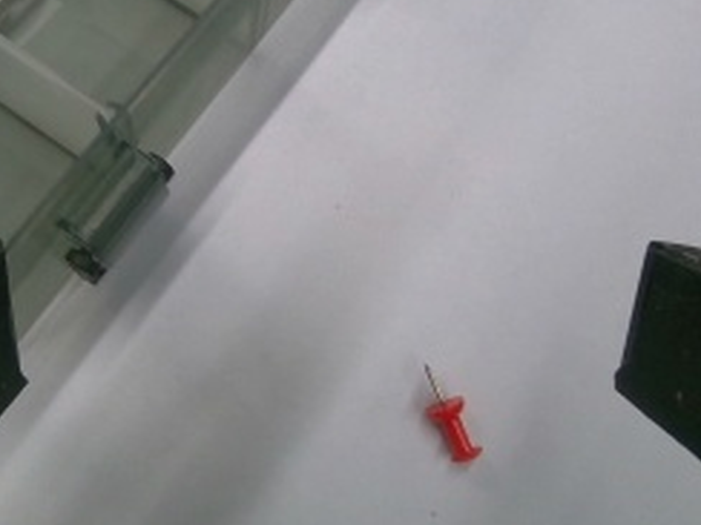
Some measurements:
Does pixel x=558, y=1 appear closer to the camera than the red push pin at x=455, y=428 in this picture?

No.

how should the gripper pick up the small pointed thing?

grip it by the plastic body and keep clear of the sharp metal point.

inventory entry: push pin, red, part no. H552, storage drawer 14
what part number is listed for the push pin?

the push pin's part number is H552.

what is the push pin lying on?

a plain white surface

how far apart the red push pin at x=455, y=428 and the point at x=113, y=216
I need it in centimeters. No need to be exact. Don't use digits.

Nine centimetres.

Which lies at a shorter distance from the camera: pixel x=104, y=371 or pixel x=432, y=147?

Pixel x=104, y=371.

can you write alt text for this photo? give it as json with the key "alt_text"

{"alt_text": "a red push pin on a white surface, with dark gripper fingers at the edges and a clear panel in the top left corner"}

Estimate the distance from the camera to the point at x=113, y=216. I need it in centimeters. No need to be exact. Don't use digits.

Eleven centimetres.

